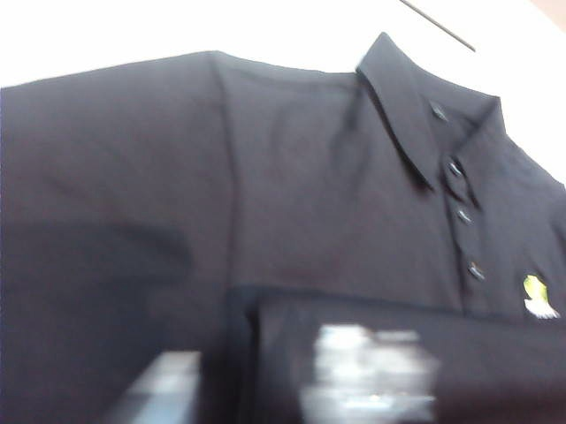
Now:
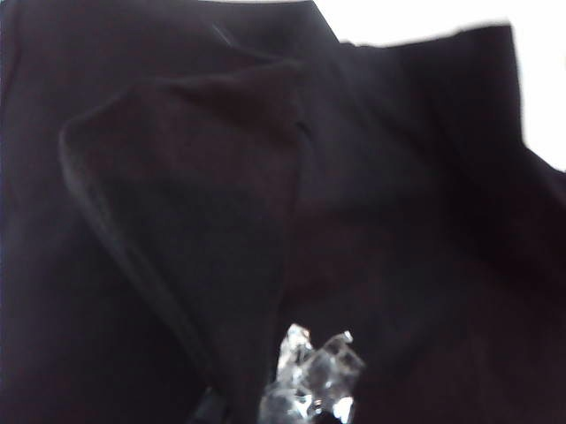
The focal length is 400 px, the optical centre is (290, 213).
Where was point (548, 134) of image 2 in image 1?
out of view
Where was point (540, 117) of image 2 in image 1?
out of view
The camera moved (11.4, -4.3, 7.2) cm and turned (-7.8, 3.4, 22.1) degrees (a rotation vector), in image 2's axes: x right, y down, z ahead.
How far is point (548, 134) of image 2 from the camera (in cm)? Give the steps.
Same point in image 1: out of view, so can't triangulate
Estimated depth: about 52.2 cm
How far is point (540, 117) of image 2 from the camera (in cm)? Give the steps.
Same point in image 1: out of view, so can't triangulate
Estimated depth: about 53.1 cm
